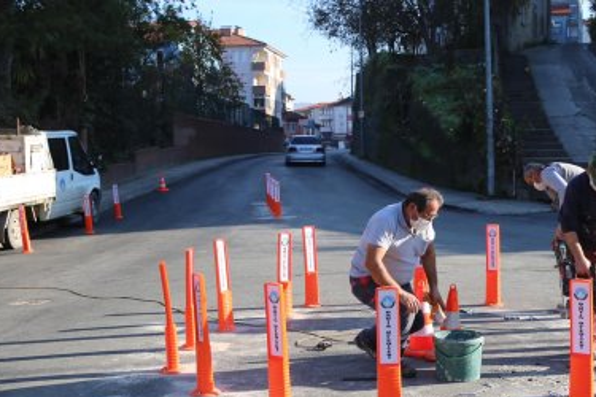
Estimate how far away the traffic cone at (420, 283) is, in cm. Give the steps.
Edge pixels: (418, 265), (421, 300)
Physical size: about 32.1 cm
Size in the image = sqrt((421 - 418)^2 + (300 - 265)^2) = 35 px
Focal length: about 910 px
Depth = focal length * physical size / size in the image = 910 * 32.1 / 35 = 834.6 cm
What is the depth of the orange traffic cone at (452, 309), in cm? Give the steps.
Edge pixels: (455, 284), (451, 329)
Physical size: about 39.0 cm
Size in the image = sqrt((455 - 451)^2 + (329 - 284)^2) = 45 px
Depth = focal length * physical size / size in the image = 910 * 39.0 / 45 = 788.7 cm
